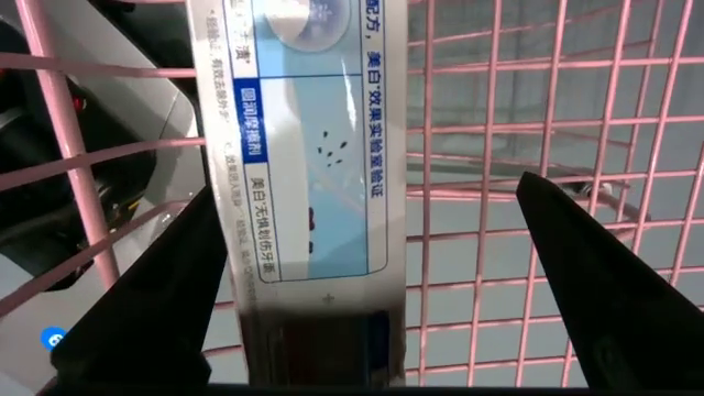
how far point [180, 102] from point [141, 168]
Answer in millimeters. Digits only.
116
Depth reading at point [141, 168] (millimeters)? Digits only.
532
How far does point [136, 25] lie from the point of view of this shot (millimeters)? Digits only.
549
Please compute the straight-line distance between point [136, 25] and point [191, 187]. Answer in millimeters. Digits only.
258
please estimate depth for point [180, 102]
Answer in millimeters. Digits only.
506
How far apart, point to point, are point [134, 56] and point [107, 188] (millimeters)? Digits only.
191
